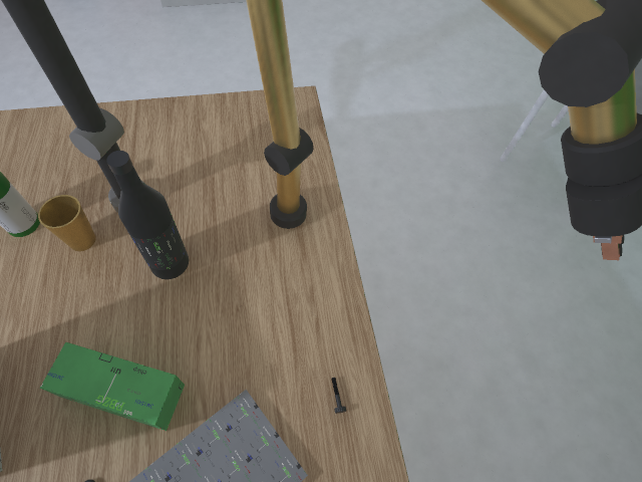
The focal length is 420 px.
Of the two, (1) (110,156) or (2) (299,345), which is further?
(2) (299,345)

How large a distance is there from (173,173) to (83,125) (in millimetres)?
274

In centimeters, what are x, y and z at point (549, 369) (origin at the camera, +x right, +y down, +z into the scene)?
(78.2, 44.1, 152.3)

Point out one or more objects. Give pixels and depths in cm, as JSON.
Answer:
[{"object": "cup", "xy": [61, 215], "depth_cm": 78.4}, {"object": "bottle", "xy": [148, 220], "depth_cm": 63.8}]

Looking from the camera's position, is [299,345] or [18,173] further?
[18,173]

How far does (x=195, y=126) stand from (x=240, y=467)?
2.461 feet

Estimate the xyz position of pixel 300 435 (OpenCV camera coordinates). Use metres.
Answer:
(-0.034, 0.311, 0.678)

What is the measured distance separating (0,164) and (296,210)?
689 millimetres

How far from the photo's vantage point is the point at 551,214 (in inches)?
73.68

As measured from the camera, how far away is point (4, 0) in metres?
0.496

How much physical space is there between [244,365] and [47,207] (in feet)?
1.531

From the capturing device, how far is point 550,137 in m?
2.113

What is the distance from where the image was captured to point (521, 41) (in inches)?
98.33

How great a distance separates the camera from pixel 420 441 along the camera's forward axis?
1.367 meters

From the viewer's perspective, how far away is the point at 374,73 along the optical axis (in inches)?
89.69

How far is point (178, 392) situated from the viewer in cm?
67.4

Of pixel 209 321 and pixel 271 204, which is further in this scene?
pixel 271 204

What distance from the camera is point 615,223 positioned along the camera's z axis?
15.44 inches
